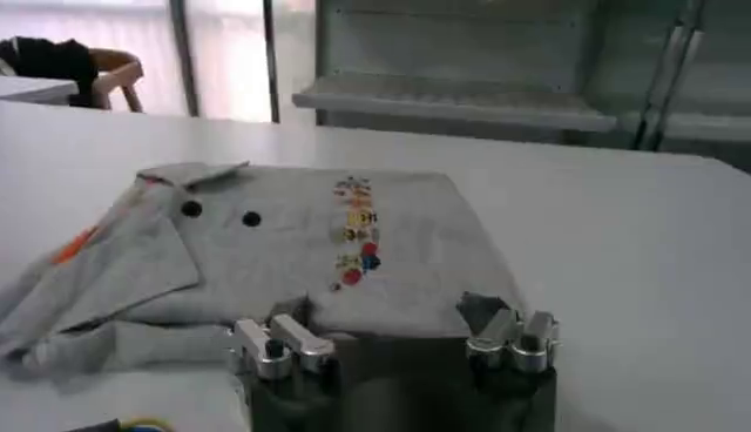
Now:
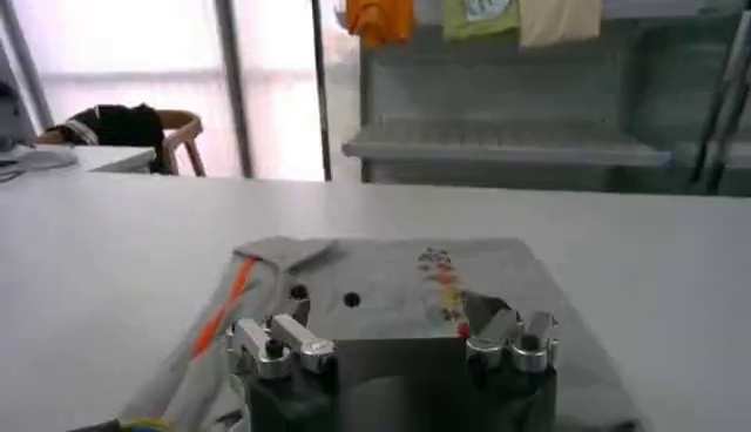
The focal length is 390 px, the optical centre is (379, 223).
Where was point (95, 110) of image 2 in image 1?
[12, 42]
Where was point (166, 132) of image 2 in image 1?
[99, 73]
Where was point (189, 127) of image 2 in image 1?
[127, 69]
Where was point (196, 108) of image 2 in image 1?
[136, 49]
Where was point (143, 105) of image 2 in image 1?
[72, 41]
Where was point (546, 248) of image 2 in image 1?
[481, 188]
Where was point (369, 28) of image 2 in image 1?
out of view
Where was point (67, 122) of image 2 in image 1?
out of view
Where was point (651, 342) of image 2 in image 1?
[568, 270]
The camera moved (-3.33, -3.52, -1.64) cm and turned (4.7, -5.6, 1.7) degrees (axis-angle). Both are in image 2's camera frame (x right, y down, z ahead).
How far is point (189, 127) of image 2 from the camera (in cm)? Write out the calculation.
Same point in image 1: (127, 69)
Lens distortion: small
With the camera's turn undone = (127, 69) rotated by (-4.7, 5.6, -1.7) degrees = (180, 118)
Parallax in x = 180 − 189 = -9 px, too small to triangulate
Estimated depth ≈ 157.3 cm
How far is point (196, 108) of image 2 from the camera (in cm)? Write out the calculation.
Same point in image 1: (136, 49)
Lens distortion: small
With the camera's turn undone = (136, 49) rotated by (-4.7, 5.6, -1.7) degrees = (188, 100)
Parallax in x = 188 − 196 = -8 px, too small to triangulate
Estimated depth ≈ 195.5 cm
